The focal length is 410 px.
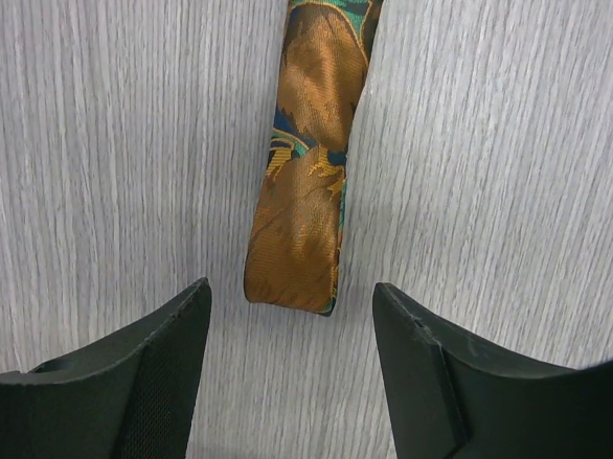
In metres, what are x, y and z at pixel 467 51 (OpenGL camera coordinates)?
(0.057, 0.063, -0.146)

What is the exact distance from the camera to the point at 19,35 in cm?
15.7

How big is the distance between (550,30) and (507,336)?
11.6cm

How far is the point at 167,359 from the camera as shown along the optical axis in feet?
0.322

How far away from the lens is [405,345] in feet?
0.355

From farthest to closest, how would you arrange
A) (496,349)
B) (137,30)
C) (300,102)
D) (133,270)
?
(133,270) → (137,30) → (300,102) → (496,349)

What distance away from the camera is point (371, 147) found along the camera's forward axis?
156 mm

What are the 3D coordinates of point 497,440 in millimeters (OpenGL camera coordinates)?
(29, -32, -61)

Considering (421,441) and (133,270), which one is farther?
(133,270)

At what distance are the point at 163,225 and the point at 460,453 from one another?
13.7 centimetres

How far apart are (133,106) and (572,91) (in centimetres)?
16.3

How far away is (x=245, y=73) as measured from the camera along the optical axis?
0.504ft

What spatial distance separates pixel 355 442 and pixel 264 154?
136 mm

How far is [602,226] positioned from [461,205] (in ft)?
0.176

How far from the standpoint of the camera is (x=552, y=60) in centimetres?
14.4

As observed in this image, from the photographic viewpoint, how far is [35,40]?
15.7cm

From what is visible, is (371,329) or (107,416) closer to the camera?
(107,416)

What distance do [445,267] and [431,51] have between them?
8.1 cm

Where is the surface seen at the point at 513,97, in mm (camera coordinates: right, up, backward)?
(74, 47, -148)

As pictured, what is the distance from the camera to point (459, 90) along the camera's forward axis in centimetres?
14.9

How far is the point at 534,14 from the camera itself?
0.141 metres

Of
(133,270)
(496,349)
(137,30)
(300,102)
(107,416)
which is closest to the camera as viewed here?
(107,416)

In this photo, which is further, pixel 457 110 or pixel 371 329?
pixel 371 329
